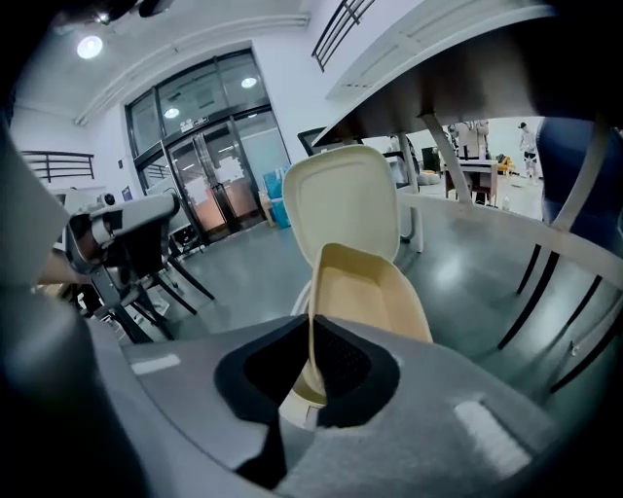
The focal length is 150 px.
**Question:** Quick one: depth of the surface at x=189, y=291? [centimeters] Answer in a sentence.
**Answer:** The range from the camera to the surface at x=189, y=291 is 125.4 cm.

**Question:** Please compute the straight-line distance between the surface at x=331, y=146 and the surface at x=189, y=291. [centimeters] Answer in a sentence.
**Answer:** The surface at x=331, y=146 and the surface at x=189, y=291 sit about 190.5 cm from each other.

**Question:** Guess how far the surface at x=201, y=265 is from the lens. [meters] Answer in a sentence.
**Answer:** Relative to the camera, the surface at x=201, y=265 sits at a depth of 1.910 m.

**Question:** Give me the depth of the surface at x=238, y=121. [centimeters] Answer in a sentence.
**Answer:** Along the camera's viewing axis, the surface at x=238, y=121 is 239.9 cm out.

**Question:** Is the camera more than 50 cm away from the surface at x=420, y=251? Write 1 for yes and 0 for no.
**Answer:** 1

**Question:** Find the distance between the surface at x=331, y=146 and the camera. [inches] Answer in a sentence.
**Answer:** Relative to the camera, the surface at x=331, y=146 sits at a depth of 37.9 in.

